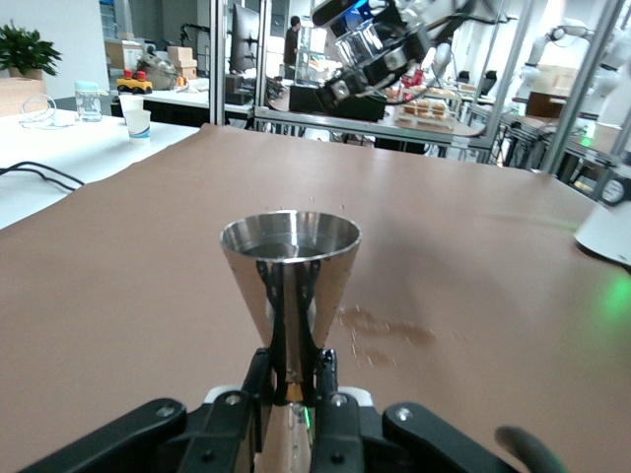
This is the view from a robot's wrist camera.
What depth would a depth sensor at the camera report for the point at <524, 437>? About 32.8 centimetres
Which is closer to where the photo was taken from, the point at <403, 223> or the point at <456, 258>? The point at <456, 258>
what's the gap in depth from the point at <324, 296> to the point at <309, 218> About 2.9 centimetres
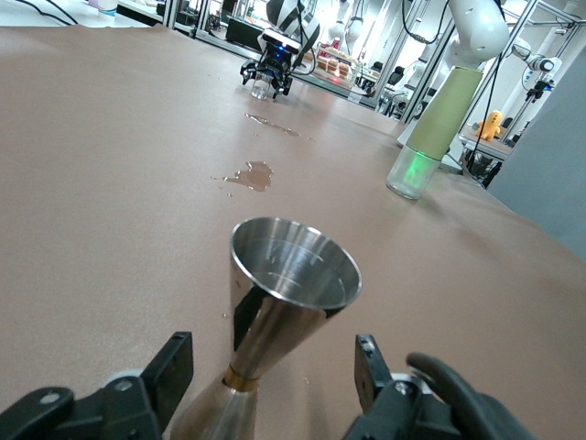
What depth would a depth sensor at the camera report for the point at <39, 311>? About 20.3 centimetres
Which is closer to where the photo was taken from, the point at <337, 132> or the point at <27, 126>? The point at <27, 126>
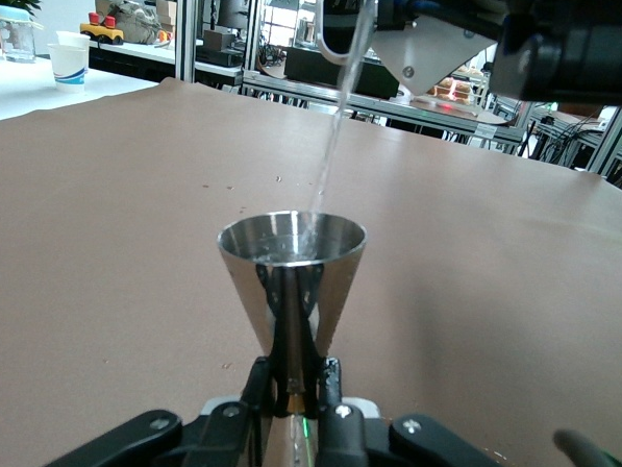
What depth would a depth sensor at the camera report for the point at <353, 101>? About 164.0 centimetres
Which is closer to where the photo was taken from, the point at <500, 327> or the point at <128, 25>? The point at <500, 327>
